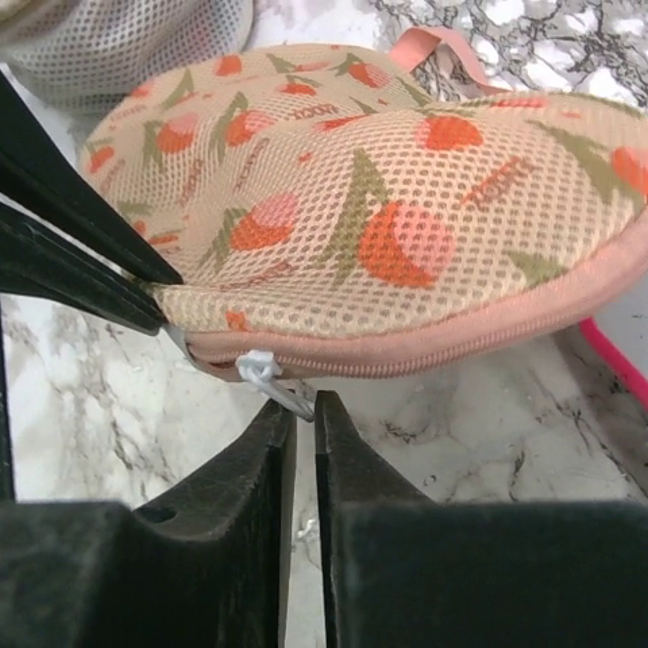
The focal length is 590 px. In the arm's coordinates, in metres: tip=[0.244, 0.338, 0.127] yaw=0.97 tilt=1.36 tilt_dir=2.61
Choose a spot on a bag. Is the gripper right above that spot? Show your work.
Bag: pixel (392, 230)
Where the gripper would land: (304, 400)
Error right in the image: about 0.031 m
Error up in the image: about 0.030 m
Image right, in the arm's axes = (cos(yaw), sin(yaw)) = (cos(0.97), sin(0.97)) = (0.565, 0.825)
Image up, in the arm's axes = (-sin(yaw), cos(yaw)) = (-0.825, 0.565)
Move = error right * image right + error up * image up = 0.031 * (0.565, 0.825) + 0.030 * (-0.825, 0.565) = (-0.007, 0.043) m
New position = tip + move = (0.244, 0.338) + (-0.007, 0.043) = (0.237, 0.381) m
Length of the move = sqrt((-0.007)^2 + 0.043^2) = 0.044 m
Lined up (within 0.02 m)? 0.044 >= 0.02, so no
